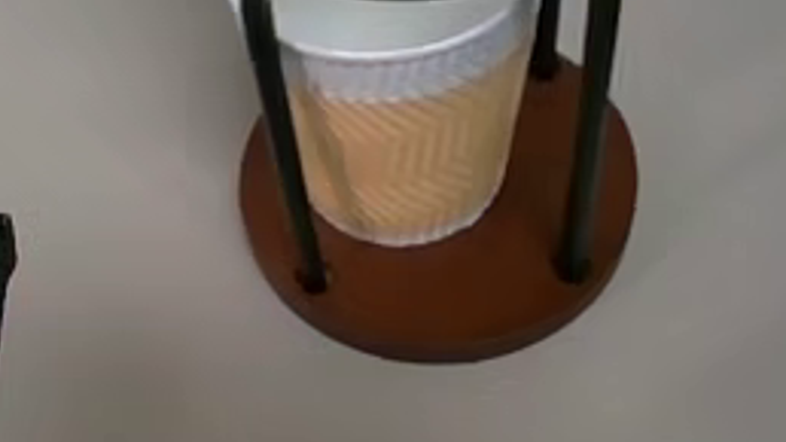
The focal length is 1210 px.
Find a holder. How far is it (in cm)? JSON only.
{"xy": [470, 297], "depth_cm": 29.0}
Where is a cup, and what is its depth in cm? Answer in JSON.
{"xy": [400, 83], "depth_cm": 23.9}
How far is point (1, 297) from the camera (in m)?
0.101
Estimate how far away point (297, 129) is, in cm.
26.3
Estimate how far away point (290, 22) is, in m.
0.233
